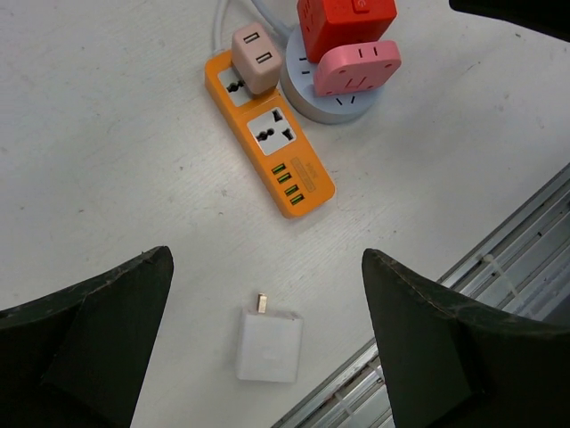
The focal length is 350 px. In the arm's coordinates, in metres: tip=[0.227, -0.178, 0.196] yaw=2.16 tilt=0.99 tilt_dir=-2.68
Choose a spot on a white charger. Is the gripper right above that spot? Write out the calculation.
White charger: pixel (270, 333)
Going straight down, the gripper lands at: (235, 252)
Gap right in the picture ≈ 0.029 m
Gap up in the picture ≈ -0.069 m
Picture right, in the arm's axes = (cos(yaw), sin(yaw)) = (cos(2.16), sin(2.16)) = (-0.556, 0.831)
Picture up, in the arm's axes = (-sin(yaw), cos(yaw)) = (-0.831, -0.556)
Move = gap right × picture right + gap up × picture up = 0.029 × (-0.556, 0.831) + (-0.069) × (-0.831, -0.556) = (0.041, 0.062) m
New position = tip + move = (0.227, -0.178) + (0.041, 0.062) = (0.268, -0.116) m
Length of the move = √(0.041² + 0.062²) = 0.074 m
Lined up (within 0.02 m)? 0.074 ≥ 0.02, so no
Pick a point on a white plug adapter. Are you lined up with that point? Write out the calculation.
White plug adapter: pixel (333, 109)
Going straight down, the gripper lands at: (235, 252)
Gap right in the picture ≈ 0.085 m
Gap up in the picture ≈ 0.132 m
Picture right, in the arm's axes = (cos(yaw), sin(yaw)) = (cos(2.16), sin(2.16)) = (-0.556, 0.831)
Picture up, in the arm's axes = (-sin(yaw), cos(yaw)) = (-0.831, -0.556)
Move = gap right × picture right + gap up × picture up = 0.085 × (-0.556, 0.831) + 0.132 × (-0.831, -0.556) = (-0.157, -0.003) m
New position = tip + move = (0.227, -0.178) + (-0.157, -0.003) = (0.070, -0.181) m
Length of the move = √((-0.157)² + (-0.003)²) = 0.157 m
Lined up (within 0.02 m)? 0.157 ≥ 0.02, so no
